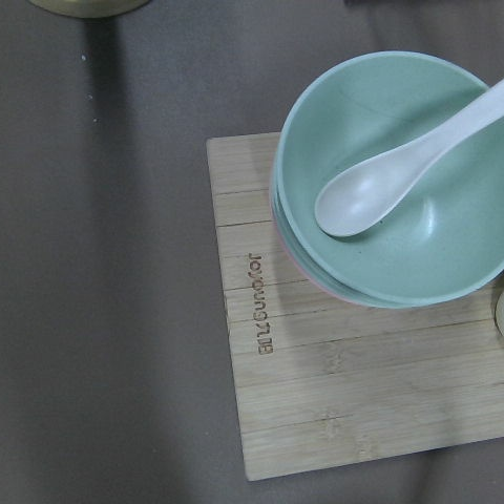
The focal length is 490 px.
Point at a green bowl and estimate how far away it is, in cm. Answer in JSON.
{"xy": [456, 221], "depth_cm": 28.9}
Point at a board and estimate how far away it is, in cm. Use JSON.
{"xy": [361, 390], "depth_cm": 34.3}
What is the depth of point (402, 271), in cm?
27.9
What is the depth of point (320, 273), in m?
0.252
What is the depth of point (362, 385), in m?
0.344
